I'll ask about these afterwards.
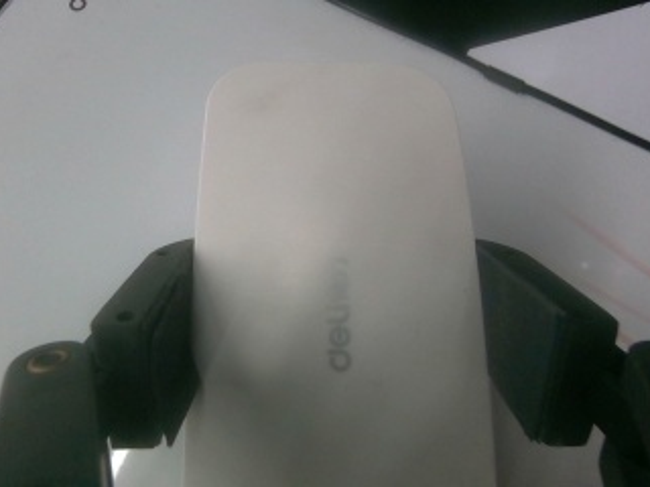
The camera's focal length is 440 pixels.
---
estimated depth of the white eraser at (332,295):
9.0 cm
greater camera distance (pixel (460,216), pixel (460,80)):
pixel (460,80)
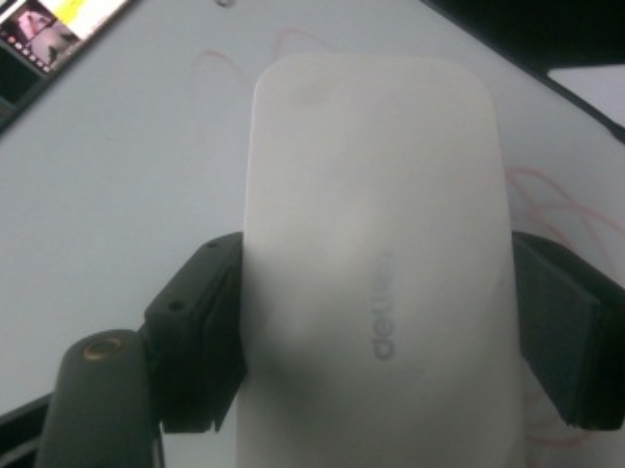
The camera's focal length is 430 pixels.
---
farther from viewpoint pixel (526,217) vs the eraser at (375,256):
pixel (526,217)
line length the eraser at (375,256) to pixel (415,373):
2.5 cm
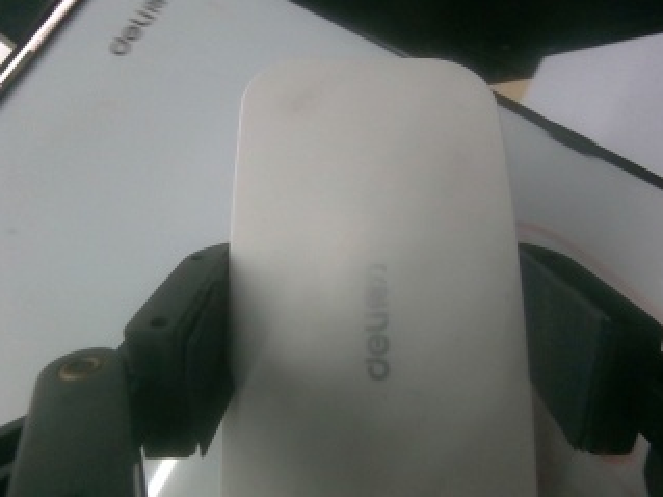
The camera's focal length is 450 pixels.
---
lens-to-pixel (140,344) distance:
6.8 cm
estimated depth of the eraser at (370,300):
9.1 cm
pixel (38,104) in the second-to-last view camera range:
12.9 cm
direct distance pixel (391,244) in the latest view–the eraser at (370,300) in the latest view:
1.2 cm
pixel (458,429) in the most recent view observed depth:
8.6 cm
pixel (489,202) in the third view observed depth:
9.6 cm
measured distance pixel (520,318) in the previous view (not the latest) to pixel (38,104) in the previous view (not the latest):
14.3 cm
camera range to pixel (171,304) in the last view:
7.5 cm
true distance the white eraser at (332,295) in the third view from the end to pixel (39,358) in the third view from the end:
5.2 cm
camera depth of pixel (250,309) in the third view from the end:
8.8 cm
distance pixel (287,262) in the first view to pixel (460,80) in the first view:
9.1 cm
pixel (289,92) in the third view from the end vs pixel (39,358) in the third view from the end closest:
pixel (39,358) in the third view from the end
